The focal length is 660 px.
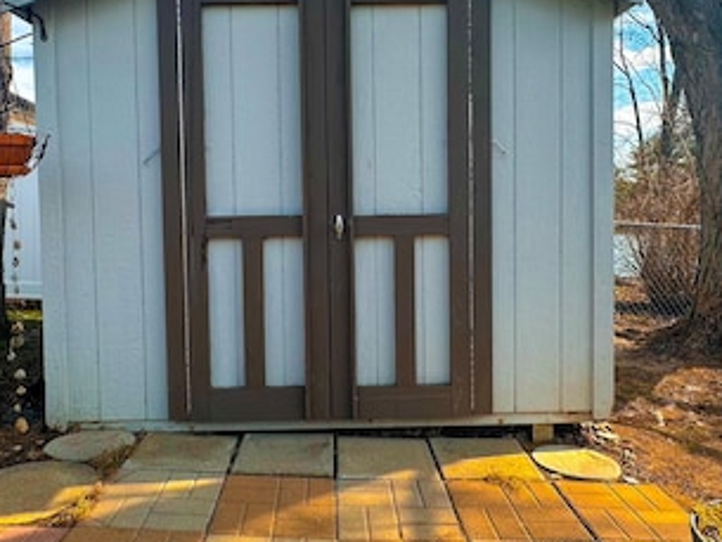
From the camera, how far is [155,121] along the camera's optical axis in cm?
363

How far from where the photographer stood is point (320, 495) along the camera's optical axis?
3183 millimetres

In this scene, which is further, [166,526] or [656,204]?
[656,204]

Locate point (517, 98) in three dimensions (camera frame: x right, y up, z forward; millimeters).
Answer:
(875, 980, 3713)

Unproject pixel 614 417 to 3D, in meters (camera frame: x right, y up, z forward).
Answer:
(1.63, -0.94, 4.40)

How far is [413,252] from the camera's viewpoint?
12.3ft

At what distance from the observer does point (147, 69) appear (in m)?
3.60

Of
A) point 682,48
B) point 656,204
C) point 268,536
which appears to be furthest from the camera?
point 656,204

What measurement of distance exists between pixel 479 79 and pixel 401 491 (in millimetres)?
2208

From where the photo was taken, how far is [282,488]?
324cm

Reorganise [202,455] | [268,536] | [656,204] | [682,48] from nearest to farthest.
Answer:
1. [268,536]
2. [202,455]
3. [682,48]
4. [656,204]

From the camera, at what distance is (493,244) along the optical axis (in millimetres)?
3792

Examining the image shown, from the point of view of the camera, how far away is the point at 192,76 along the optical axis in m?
3.59

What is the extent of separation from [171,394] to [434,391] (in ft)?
4.91

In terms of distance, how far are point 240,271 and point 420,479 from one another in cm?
147

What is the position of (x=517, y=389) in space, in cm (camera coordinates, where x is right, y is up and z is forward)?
(90, -68, 392)

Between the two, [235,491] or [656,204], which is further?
[656,204]

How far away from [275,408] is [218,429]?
354 mm

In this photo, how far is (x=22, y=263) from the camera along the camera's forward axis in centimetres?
746

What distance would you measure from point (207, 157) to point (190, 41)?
25.1 inches

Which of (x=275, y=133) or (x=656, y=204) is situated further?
(x=656, y=204)

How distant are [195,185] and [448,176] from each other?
142 centimetres

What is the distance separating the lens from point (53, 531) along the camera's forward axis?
109 inches
